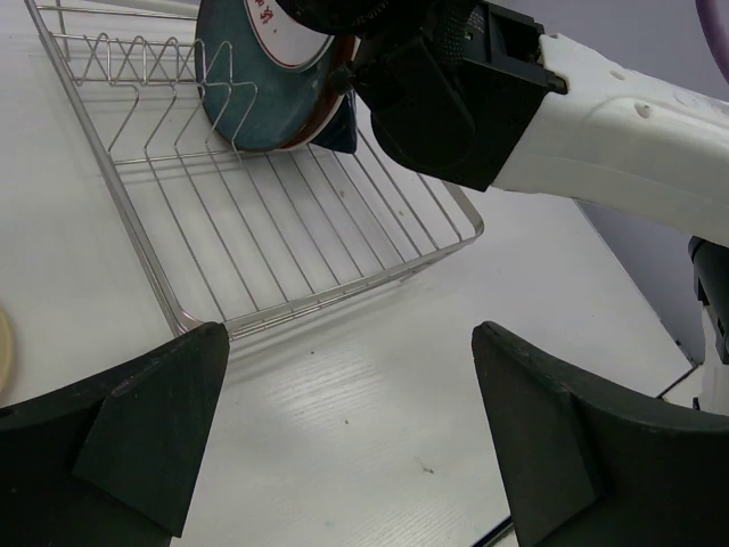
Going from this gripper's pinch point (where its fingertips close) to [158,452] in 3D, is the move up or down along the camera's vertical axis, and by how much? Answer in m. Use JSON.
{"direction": "down", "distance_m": 0.023}

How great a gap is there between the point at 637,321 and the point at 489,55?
64.2 centimetres

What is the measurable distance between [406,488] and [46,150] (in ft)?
1.437

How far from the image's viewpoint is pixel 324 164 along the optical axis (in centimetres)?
54.3

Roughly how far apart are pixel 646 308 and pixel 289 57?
655 mm

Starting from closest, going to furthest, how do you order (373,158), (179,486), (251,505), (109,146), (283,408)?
1. (179,486)
2. (251,505)
3. (283,408)
4. (109,146)
5. (373,158)

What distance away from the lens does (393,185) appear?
0.580m

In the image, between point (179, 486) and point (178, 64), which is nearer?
point (179, 486)

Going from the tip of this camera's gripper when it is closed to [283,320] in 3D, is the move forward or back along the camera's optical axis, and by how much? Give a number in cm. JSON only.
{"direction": "forward", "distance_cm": 23.5}

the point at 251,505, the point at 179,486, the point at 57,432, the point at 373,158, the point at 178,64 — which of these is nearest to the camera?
the point at 57,432

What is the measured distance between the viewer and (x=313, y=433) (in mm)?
374

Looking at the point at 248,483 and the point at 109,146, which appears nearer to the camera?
the point at 248,483

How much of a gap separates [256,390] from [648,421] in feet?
1.122

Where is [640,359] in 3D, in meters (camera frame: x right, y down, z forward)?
(0.390, 0.114, 0.632)

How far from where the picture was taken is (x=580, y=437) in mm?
78

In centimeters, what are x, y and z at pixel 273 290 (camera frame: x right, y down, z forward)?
(-9.0, 1.0, 42.6)

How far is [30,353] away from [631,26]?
0.927m

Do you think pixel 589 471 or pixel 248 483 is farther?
pixel 248 483

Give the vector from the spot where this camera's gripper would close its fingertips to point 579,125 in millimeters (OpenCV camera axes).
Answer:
(93, -80, 33)

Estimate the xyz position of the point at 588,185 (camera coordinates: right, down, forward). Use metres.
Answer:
(0.103, -0.044, 0.206)

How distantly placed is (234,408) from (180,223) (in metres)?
0.181

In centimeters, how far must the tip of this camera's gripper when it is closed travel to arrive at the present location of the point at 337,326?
29.0

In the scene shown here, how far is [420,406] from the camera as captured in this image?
17.05 inches

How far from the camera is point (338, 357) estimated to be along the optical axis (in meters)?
0.421

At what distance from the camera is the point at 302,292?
43.8cm

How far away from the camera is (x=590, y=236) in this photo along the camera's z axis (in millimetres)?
745

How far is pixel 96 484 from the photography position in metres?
0.078
